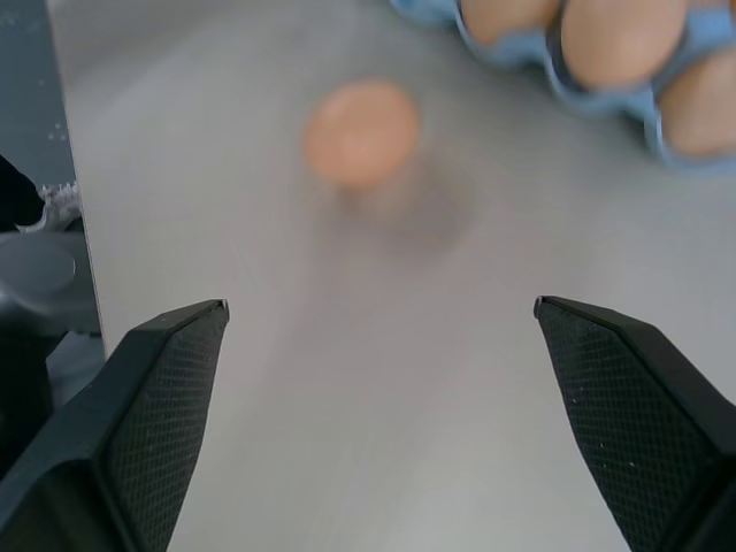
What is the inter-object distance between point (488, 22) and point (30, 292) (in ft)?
1.148

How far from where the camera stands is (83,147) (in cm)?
25.0

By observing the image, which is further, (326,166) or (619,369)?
(326,166)

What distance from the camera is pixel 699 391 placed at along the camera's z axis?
0.062 meters

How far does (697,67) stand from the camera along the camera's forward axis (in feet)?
0.584

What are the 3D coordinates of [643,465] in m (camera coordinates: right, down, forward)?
(0.042, 0.028, 0.067)

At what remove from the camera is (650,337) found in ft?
0.235

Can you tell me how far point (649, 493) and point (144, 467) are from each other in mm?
72

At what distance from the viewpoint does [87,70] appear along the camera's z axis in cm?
27.1

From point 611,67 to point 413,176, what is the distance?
0.091m

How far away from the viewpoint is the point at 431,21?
0.775ft

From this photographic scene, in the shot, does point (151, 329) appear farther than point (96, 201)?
No

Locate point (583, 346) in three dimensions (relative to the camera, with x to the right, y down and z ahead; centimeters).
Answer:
(4.1, 1.3, 8.3)

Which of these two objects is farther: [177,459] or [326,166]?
[326,166]

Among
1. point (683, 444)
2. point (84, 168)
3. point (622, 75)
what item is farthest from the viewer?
point (84, 168)

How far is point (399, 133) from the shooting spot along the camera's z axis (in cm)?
19.9

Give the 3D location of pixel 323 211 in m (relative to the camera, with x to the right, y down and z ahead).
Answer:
(-0.017, -0.029, 0.207)

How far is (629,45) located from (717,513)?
181 mm

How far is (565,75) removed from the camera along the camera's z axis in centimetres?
20.3

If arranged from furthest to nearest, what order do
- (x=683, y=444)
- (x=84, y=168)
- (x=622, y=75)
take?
1. (x=84, y=168)
2. (x=622, y=75)
3. (x=683, y=444)

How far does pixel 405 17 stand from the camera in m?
0.243

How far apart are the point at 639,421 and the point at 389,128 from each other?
6.18 inches

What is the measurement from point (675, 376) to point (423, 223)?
0.454ft
